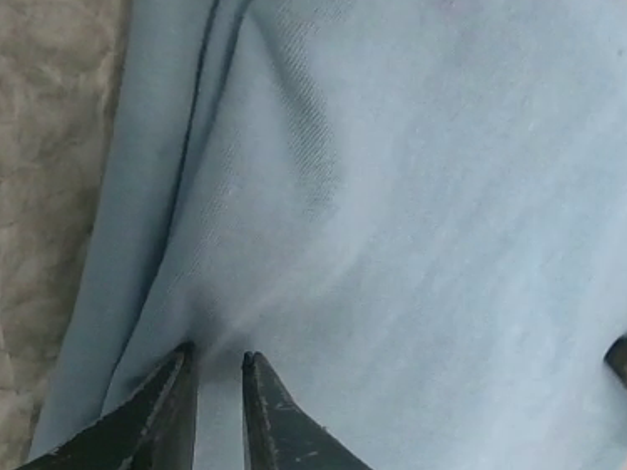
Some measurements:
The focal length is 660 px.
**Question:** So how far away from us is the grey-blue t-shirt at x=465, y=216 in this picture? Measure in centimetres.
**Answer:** The camera is 19.3 centimetres from the grey-blue t-shirt at x=465, y=216.

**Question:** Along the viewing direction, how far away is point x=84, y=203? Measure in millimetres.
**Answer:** Point x=84, y=203 sits about 133 millimetres away.

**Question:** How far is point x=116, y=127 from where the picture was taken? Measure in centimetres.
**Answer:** Roughly 13.0 centimetres.

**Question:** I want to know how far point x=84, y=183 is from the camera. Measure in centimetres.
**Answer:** Estimated at 13.1 centimetres.

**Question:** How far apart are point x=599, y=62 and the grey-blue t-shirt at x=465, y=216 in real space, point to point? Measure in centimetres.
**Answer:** The distance is about 5.7 centimetres.

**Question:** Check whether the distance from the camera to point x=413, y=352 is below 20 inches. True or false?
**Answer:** True.

